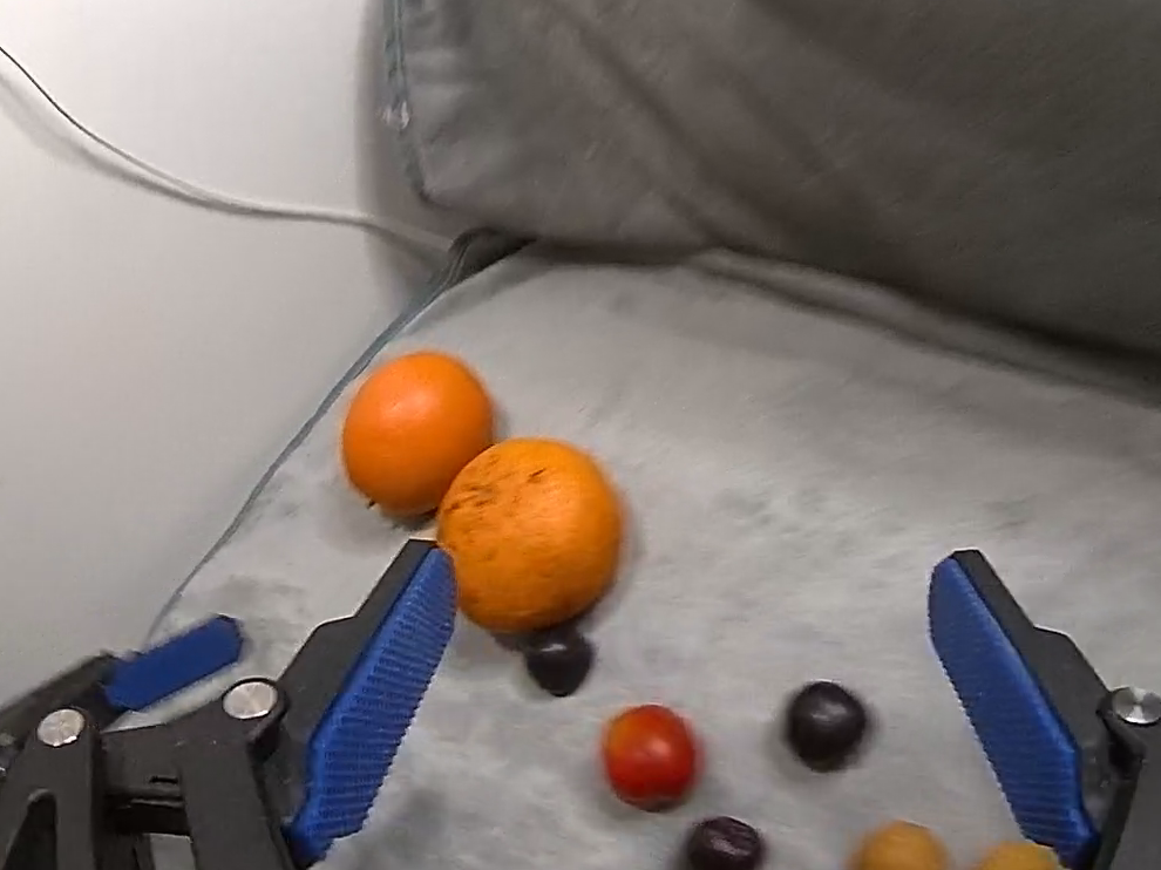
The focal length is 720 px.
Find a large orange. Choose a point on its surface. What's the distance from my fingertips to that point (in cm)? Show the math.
Where the fingertips would meet: pixel (692, 563), depth ≈ 12.9 cm
Large orange: pixel (528, 531), depth ≈ 22.9 cm
Forward = object depth - fingertip depth = 22.9 - 12.9 = 10.0 cm
Right of the fingertips ≈ -5.3 cm
Down from the fingertips ≈ 1.8 cm
Total distance = sqrt(forward^2 + right^2 + down^2) = sqrt(10.0^2 + (-5.3)^2 + 1.8^2) = 11.5 cm
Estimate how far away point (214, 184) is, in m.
0.313
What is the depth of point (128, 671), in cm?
16.7
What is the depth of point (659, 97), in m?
0.292
